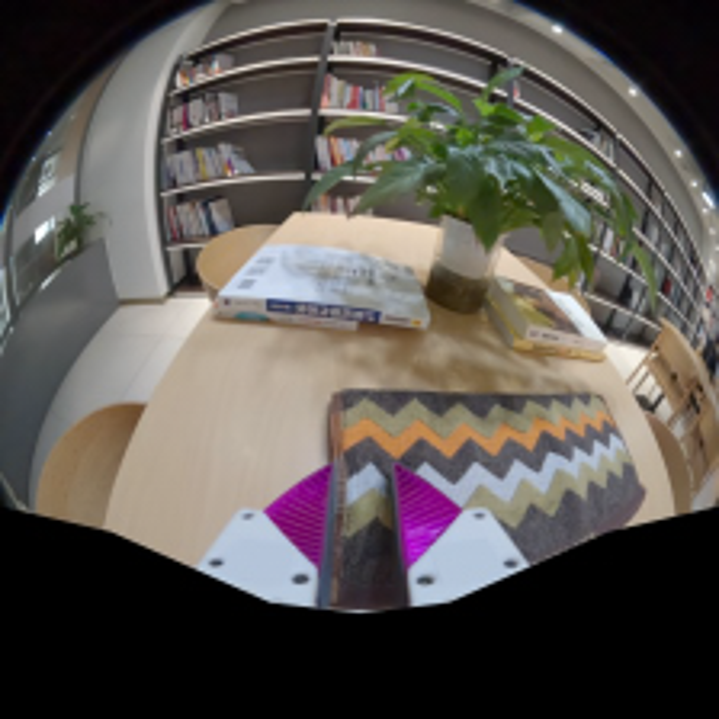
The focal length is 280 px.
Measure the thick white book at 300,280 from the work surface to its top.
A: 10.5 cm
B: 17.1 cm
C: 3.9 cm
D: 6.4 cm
C
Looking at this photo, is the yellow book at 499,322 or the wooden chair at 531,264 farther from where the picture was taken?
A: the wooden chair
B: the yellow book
A
